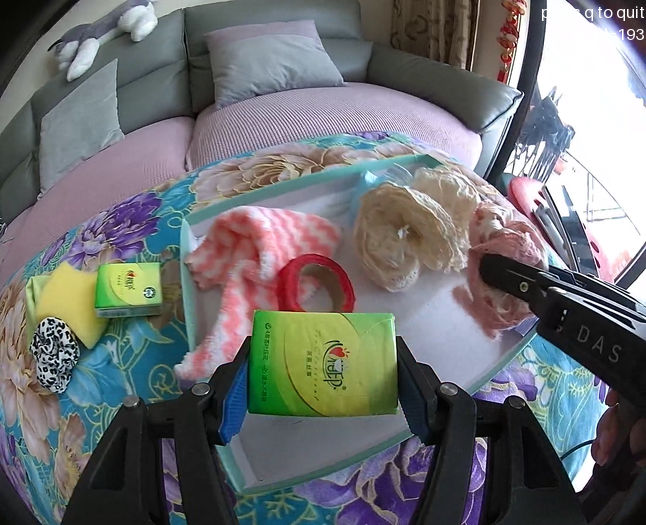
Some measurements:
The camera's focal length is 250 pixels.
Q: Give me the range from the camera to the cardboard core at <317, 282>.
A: ~18.4 centimeters
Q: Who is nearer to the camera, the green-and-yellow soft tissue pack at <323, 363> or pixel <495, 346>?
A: the green-and-yellow soft tissue pack at <323, 363>
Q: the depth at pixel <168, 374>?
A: ~15.3 centimeters
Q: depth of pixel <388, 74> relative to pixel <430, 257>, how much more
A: ~53.1 centimeters
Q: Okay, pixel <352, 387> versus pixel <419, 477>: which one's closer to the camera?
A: pixel <352, 387>
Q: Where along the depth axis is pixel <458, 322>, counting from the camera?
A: ~17.0 centimeters
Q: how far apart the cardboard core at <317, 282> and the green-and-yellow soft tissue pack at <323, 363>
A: ~9.3 centimeters
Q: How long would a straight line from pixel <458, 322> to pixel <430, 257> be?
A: ~5.6 centimeters
